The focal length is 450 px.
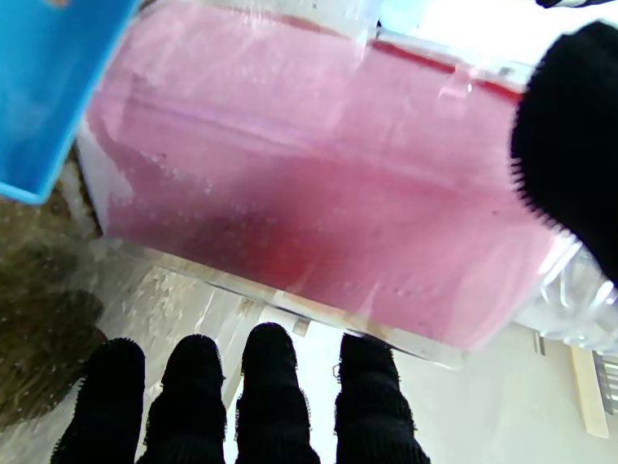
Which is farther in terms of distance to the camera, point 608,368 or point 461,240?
point 608,368

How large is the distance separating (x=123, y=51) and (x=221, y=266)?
5.4cm

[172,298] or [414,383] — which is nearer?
[172,298]

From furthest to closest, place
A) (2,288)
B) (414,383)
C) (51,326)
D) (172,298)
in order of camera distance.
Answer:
(414,383), (172,298), (51,326), (2,288)

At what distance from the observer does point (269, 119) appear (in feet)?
0.299

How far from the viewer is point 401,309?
101mm

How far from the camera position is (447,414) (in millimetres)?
588

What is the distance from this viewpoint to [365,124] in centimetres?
9.1

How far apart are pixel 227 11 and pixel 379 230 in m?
0.067

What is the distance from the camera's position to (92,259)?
0.128 meters

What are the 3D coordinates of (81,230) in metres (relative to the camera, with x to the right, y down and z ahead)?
(-0.062, 0.000, 0.118)

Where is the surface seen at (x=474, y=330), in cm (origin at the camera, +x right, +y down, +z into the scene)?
(3.6, 2.2, 9.9)

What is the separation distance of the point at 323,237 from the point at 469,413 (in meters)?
0.589

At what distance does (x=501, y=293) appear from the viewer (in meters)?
0.093

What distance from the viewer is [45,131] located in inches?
3.06

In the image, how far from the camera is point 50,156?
7.8cm

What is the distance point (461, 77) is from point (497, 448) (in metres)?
0.585

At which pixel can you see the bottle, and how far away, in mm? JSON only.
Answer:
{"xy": [313, 177], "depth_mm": 91}
